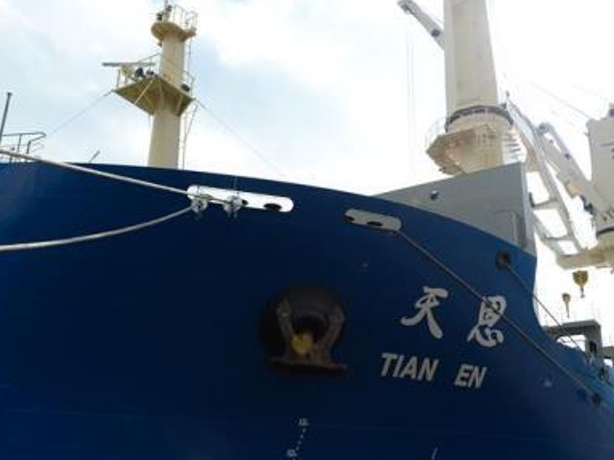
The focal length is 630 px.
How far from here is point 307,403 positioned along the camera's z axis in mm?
7880

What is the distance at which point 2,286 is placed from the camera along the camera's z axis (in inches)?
295

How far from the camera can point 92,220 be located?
25.5ft

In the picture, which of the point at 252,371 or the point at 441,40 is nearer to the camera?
the point at 252,371

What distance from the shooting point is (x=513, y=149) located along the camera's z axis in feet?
62.1

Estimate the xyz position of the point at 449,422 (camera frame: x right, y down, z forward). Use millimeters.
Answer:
(2090, 2821, 9003)

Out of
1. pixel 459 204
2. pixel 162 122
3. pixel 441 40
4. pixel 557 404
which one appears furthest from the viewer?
pixel 441 40

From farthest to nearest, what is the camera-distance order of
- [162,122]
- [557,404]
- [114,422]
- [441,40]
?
[441,40] → [162,122] → [557,404] → [114,422]

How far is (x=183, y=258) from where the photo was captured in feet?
25.7

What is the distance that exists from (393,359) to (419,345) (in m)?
0.48

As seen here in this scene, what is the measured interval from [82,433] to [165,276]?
1.93 meters

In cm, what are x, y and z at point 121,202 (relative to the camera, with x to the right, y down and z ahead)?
(-220, -32, 785)

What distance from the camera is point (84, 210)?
778 cm

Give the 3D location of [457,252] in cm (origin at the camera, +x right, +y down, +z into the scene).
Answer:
(230, 34, 945)

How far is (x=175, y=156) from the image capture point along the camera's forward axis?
16.8m

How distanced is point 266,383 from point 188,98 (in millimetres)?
10637

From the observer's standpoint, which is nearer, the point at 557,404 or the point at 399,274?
the point at 399,274

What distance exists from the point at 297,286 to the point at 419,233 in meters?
2.12

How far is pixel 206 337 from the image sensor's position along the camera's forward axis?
7.70 m

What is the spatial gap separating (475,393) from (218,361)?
4094 millimetres

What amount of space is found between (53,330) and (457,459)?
227 inches

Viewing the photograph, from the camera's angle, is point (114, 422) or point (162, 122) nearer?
point (114, 422)

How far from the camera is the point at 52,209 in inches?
305
